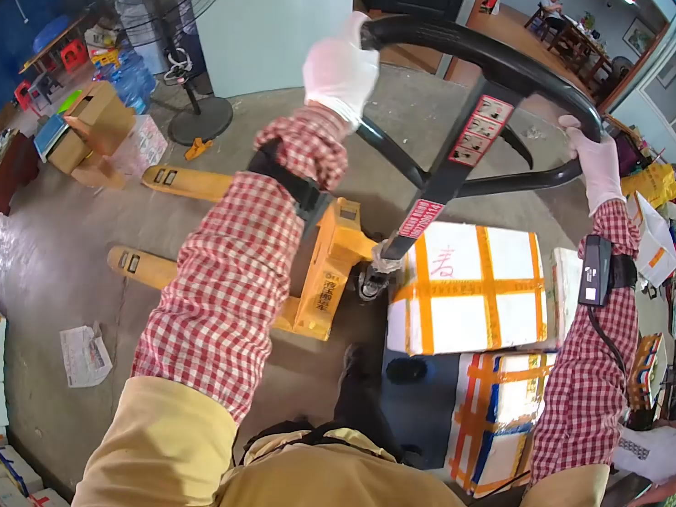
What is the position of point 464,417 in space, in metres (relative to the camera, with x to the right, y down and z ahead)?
(0.534, 0.684, 0.941)

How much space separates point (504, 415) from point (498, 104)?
1005 mm

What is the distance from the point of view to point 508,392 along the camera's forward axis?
30.72 inches

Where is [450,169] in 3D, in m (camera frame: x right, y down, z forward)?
(0.162, -0.122, 0.369)

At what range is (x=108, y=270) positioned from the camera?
1.117 m

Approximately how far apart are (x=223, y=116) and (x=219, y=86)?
256mm

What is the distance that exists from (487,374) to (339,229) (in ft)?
2.595

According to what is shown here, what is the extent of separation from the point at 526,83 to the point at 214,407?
0.393 metres

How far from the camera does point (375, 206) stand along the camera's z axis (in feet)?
4.383

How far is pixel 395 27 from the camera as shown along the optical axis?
192 mm

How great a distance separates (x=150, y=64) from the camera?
1540mm

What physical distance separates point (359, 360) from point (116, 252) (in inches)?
54.07

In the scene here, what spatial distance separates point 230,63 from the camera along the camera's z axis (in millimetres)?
1441

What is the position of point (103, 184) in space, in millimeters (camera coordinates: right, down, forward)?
(-1499, -449, 1294)

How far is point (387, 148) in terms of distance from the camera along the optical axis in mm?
363

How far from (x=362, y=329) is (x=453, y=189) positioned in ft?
3.028

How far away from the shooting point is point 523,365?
0.824 m

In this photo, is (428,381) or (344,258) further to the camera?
(428,381)

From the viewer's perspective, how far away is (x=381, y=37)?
0.669 ft
